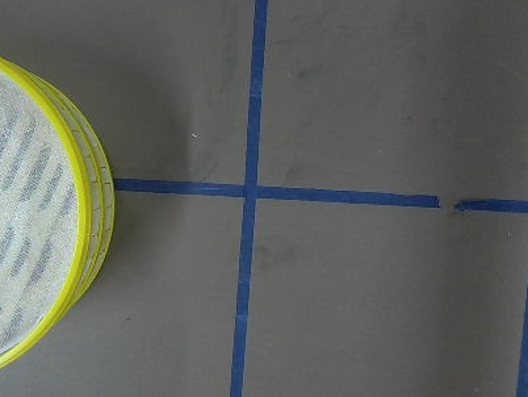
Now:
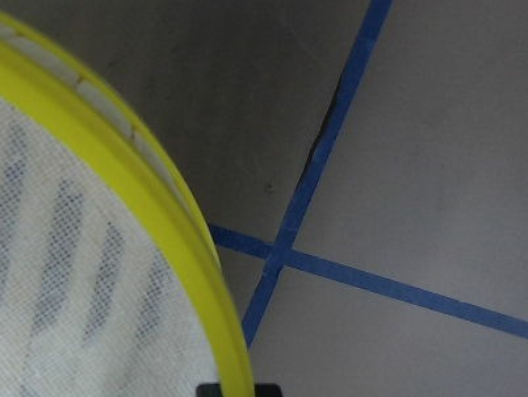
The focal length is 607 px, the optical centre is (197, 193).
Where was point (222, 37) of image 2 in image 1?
[471, 83]
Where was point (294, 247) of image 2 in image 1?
out of view
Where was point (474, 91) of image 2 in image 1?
out of view
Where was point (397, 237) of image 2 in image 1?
out of view
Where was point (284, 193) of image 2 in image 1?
out of view
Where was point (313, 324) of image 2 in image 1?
out of view
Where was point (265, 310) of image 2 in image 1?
out of view
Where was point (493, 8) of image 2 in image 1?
out of view
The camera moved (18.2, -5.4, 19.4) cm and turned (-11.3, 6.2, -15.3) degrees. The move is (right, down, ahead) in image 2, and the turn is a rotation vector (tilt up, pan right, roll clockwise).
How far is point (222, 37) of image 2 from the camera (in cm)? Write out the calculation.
Same point in image 1: (471, 83)
Lens distortion: small
With the camera's turn undone = (471, 83) rotated by (11.3, -6.2, 15.3) degrees = (441, 32)
Disparity in x = 441 − 222 = 219 px
Pixels from centre = 441 − 197 = 244 px
Depth = (focal length × move right − pixels from centre × move ahead) / disparity = (607 × 18.2 − 244 × 19.4) / 219 = (11047.4 − 4733.6) / 219 = 6313.8 / 219 = 28.8 cm
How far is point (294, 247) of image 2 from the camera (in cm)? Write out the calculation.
Same point in image 1: out of view, so can't triangulate
Depth by eye ≈ 32.1 cm
